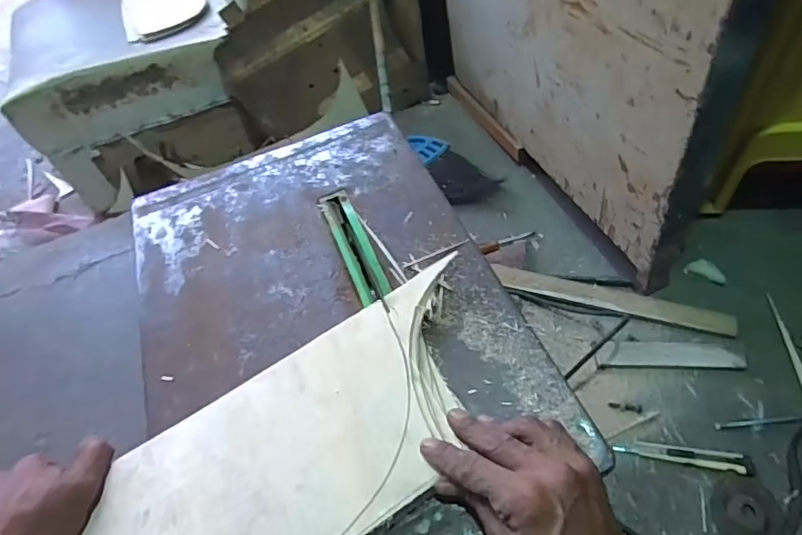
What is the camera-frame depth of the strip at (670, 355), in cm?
68.0
